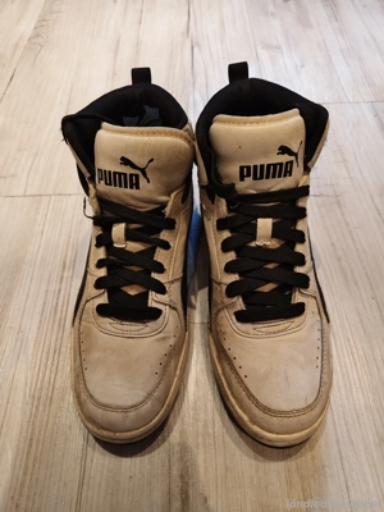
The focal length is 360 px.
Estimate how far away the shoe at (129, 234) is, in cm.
31.7
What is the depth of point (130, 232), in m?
0.26
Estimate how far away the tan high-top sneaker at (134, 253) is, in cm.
31.7
